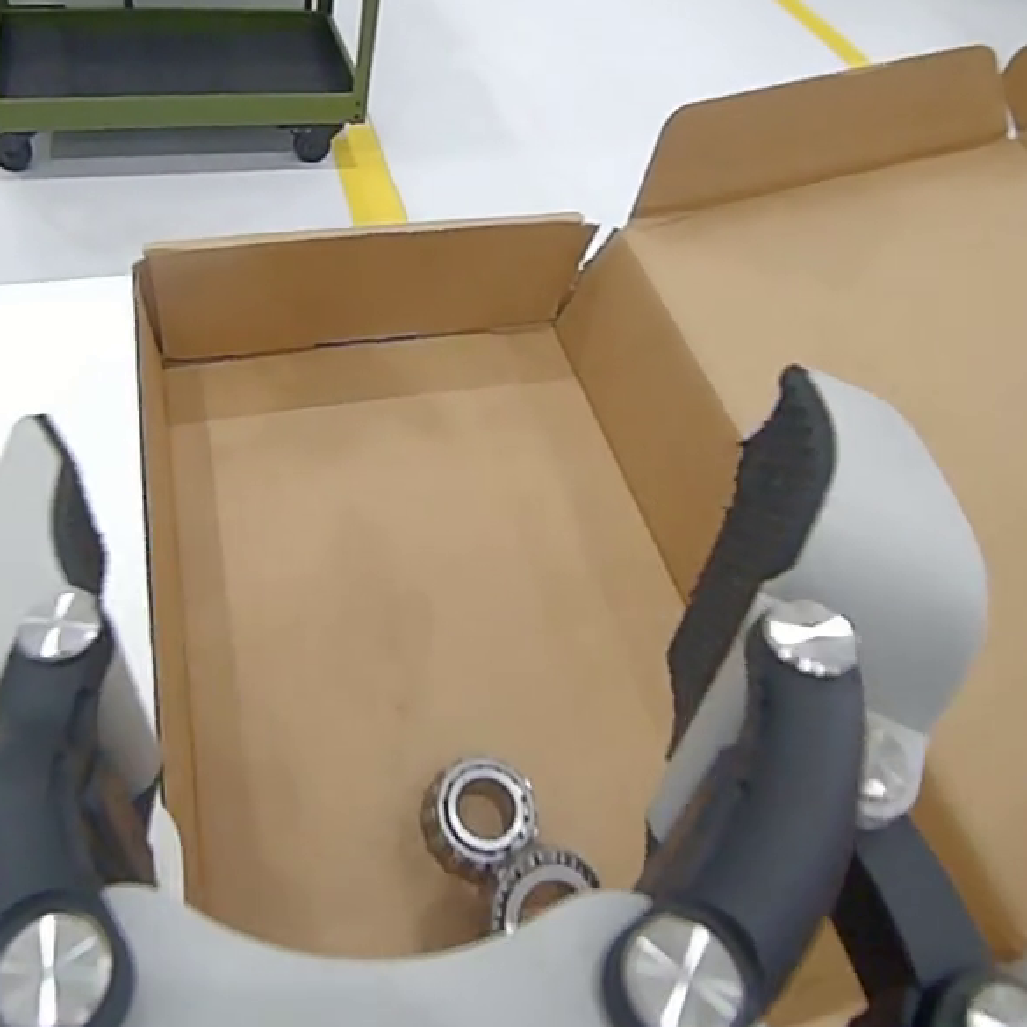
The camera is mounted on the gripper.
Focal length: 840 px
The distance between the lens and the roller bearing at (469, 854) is 26.0 centimetres.
